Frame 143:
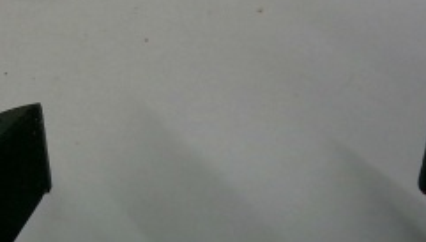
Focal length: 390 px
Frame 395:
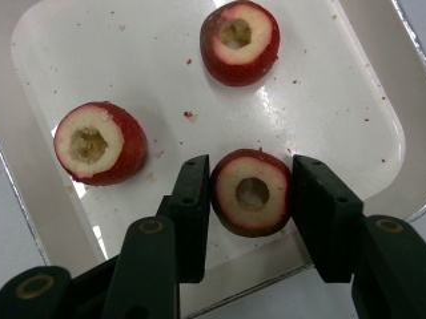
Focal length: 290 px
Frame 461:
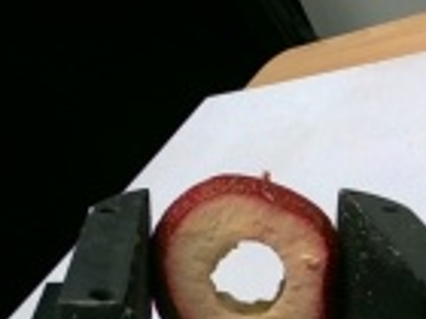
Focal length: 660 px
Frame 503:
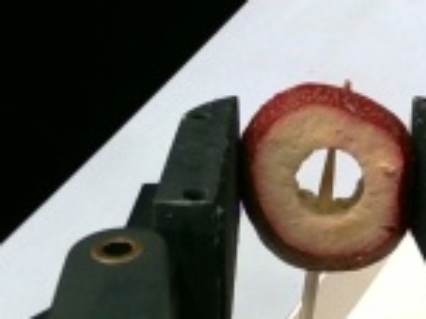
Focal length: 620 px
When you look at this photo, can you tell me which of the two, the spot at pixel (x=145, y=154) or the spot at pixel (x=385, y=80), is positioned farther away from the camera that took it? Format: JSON {"answer": "spot at pixel (x=145, y=154)"}
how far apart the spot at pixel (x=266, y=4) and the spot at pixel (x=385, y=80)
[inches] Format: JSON {"answer_in": 9.4}
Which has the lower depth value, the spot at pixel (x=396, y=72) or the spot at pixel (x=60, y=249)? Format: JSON {"answer": "spot at pixel (x=396, y=72)"}
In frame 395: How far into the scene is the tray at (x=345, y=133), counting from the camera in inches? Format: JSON {"answer_in": 4.3}
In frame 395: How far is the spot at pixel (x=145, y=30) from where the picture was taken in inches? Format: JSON {"answer_in": 4.8}
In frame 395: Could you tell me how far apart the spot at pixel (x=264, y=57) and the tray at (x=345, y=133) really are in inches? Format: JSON {"answer_in": 1.7}
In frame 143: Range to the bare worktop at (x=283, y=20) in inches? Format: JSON {"answer_in": 5.8}
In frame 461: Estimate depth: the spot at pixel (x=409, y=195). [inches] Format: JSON {"answer_in": 13.1}
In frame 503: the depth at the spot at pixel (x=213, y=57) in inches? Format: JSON {"answer_in": 21.0}
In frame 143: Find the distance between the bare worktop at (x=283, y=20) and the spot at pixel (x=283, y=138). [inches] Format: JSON {"answer_in": 2.0}
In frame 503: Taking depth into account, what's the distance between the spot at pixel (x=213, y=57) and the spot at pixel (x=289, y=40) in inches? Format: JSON {"answer_in": 3.7}
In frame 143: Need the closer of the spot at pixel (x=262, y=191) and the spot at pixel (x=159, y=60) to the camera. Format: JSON {"answer": "spot at pixel (x=262, y=191)"}
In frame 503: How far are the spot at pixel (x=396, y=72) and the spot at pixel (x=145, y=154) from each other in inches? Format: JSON {"answer_in": 8.3}
